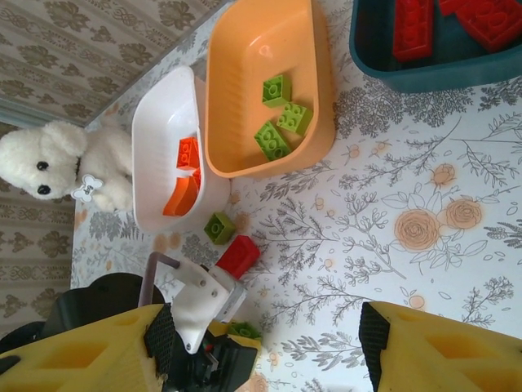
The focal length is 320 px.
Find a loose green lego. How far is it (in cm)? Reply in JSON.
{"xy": [219, 227], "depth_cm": 43.2}
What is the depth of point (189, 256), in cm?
49.1
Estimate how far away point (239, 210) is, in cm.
44.3
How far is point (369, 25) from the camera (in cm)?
31.6
